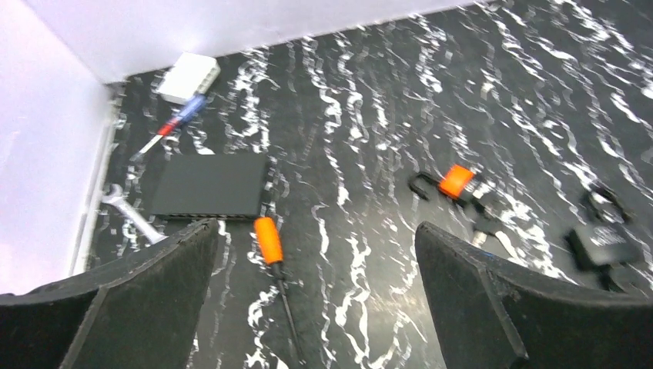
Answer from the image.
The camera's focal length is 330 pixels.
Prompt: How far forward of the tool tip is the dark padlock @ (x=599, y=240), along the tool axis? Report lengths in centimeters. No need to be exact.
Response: 11 centimeters.

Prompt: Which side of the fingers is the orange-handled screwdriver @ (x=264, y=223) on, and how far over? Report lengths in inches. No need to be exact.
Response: 3 inches left.

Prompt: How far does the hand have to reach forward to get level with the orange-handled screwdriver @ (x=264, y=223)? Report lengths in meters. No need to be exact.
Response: 0.16 meters.

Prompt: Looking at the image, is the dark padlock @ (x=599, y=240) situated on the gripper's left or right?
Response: Right.

